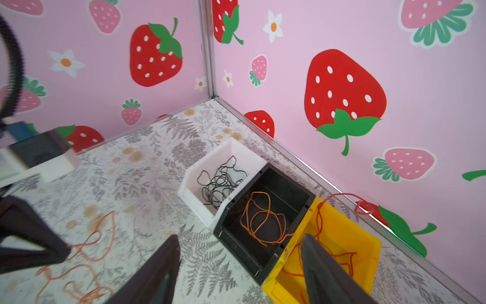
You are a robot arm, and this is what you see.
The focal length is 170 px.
**Which direction on screen, down or up, brings the yellow bin seen at (343,236) to the white plastic bin seen at (250,163)?**
up

**left or right: which way does the yellow bin seen at (343,236) go to reach the white plastic bin seen at (250,163)?**
left

**Answer right or left: which side of the black bin seen at (292,198) is the gripper on in the image?**
left

